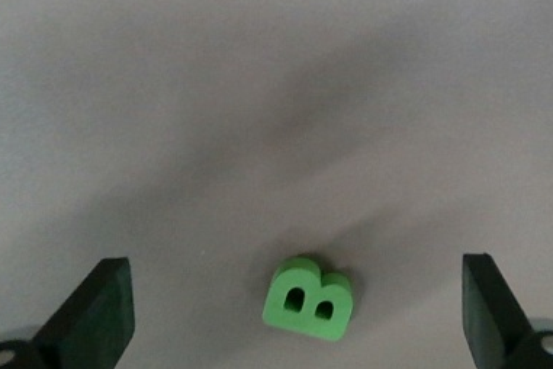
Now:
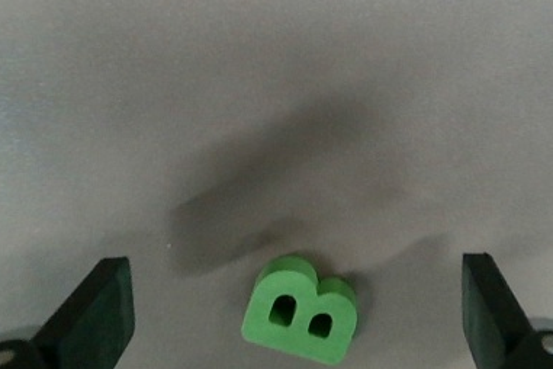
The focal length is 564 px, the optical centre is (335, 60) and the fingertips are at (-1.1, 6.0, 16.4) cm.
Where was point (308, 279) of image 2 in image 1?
[314, 274]
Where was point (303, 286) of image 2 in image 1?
[310, 280]
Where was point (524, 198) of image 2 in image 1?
[481, 201]
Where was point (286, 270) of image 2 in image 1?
[297, 268]
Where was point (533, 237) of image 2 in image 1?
[489, 232]
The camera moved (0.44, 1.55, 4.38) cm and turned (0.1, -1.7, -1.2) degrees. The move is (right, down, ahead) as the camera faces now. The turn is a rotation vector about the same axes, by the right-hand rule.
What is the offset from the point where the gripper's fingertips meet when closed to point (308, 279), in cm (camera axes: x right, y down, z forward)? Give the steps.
Same point in image 1: (314, 274)
Lens distortion: small
Corrected for the turn = (314, 274) rotated by (-0.1, 1.7, 1.2) degrees = (326, 275)
Parallax in x = 326 - 308 = 18 px
Pixels from centre = 326 - 335 = -9 px
Depth = (focal length × move right - pixels from centre × move ahead) / parallax = (564 × 0.44 - (-9) × 4.38) / 18 = (248.16 - (-39.42)) / 18 = 287.58 / 18 = 16.0 cm
Right of the camera = (x - centre x) × depth / focal length = (308 - 335) × 16.0 / 564 = -0.8 cm
Down from the camera = (y - centre y) × depth / focal length = (279 - 60) × 16.0 / 564 = 6.2 cm
Offset = (right, down, depth) - fingertips = (-0.8, 6.2, 16.0) - (-1.1, 6.0, 16.4) = (0.3, 0.2, -0.4) cm
Between the fingers? yes
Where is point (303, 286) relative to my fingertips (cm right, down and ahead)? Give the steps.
Same point in image 1: (310, 280)
Lens distortion: small
Corrected for the turn = (310, 280) rotated by (-0.1, 1.7, 1.2) degrees = (322, 281)
Parallax in x = 322 - 303 = 19 px
Pixels from centre = 322 - 335 = -13 px
Depth = (focal length × move right - pixels from centre × move ahead) / parallax = (564 × 0.44 - (-13) × 4.38) / 19 = (248.16 - (-56.94)) / 19 = 305.1 / 19 = 16.1 cm
Right of the camera = (x - centre x) × depth / focal length = (303 - 335) × 16.1 / 564 = -0.9 cm
Down from the camera = (y - centre y) × depth / focal length = (286 - 60) × 16.1 / 564 = 6.5 cm
Offset = (right, down, depth) - fingertips = (-0.9, 6.5, 16.1) - (-1.1, 6.0, 16.4) = (0.2, 0.5, -0.3) cm
Between the fingers? yes
